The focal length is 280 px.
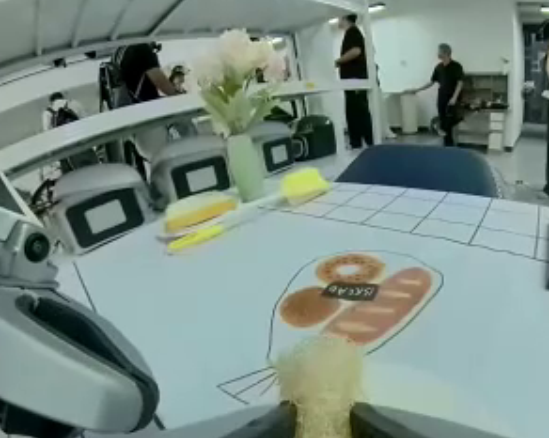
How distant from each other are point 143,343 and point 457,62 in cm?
489.2

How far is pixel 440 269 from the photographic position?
227 millimetres

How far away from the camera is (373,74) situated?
156.7cm

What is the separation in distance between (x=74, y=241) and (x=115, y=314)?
2.462 ft

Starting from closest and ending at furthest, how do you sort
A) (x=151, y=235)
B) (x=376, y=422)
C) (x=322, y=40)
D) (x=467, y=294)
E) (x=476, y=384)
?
1. (x=376, y=422)
2. (x=476, y=384)
3. (x=467, y=294)
4. (x=151, y=235)
5. (x=322, y=40)

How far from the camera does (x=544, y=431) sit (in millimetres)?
77

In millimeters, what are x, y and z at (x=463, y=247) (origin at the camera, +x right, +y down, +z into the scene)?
(193, 24, 252)

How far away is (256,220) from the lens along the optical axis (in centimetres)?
44.8

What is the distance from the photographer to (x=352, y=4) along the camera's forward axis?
1.36 metres

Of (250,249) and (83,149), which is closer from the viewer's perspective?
(250,249)

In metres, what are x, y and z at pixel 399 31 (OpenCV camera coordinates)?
(1.907, -3.176, 4.073)

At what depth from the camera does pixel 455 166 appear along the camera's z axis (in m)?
0.43

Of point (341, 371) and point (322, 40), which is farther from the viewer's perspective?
point (322, 40)

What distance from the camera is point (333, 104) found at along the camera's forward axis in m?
1.98

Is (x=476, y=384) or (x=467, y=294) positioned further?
(x=467, y=294)

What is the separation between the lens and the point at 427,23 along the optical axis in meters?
3.79

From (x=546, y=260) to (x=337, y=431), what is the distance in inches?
10.43

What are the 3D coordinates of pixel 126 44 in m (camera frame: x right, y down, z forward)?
(-0.708, -0.832, 1.234)

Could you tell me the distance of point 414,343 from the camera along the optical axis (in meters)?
0.16

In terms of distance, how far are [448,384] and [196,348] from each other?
184 millimetres

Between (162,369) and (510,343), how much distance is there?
25.2cm

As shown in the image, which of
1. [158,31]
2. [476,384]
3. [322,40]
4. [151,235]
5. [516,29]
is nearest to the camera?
[476,384]

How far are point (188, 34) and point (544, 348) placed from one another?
5.823 ft
